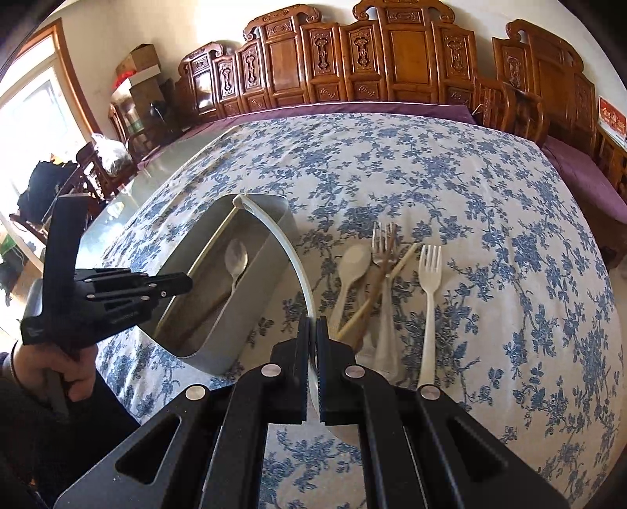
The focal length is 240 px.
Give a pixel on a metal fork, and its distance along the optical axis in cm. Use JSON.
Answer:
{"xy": [382, 243], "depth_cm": 27.2}

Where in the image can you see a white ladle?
(290,251)

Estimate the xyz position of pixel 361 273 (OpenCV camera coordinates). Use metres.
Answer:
(0.050, 0.009, 0.241)

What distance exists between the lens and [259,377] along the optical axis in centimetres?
7.4

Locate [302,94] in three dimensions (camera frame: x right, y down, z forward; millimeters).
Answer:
(-57, -982, 1145)

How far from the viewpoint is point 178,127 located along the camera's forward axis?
4.956ft

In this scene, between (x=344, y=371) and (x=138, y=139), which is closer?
(x=344, y=371)

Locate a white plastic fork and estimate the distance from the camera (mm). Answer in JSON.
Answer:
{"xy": [429, 298], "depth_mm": 212}

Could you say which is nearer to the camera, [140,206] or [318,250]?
[318,250]

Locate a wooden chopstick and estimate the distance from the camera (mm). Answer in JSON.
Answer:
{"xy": [354, 320], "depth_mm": 211}

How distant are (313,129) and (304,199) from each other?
0.318 meters

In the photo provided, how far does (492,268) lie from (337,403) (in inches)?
9.82

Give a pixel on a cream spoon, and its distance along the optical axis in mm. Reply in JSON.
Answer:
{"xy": [353, 270], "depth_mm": 243}

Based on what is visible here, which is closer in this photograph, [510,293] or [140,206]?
[510,293]

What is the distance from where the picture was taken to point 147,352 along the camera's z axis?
23.8 cm

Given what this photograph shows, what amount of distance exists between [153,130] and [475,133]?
6.632 ft

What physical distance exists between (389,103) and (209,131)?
1.057m

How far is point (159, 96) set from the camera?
135.2cm

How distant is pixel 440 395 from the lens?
6.3 cm

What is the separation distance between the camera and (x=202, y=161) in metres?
0.583

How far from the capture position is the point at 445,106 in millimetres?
845

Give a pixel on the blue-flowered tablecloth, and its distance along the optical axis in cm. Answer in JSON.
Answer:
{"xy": [490, 219], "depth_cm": 25.9}

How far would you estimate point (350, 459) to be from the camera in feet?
0.468
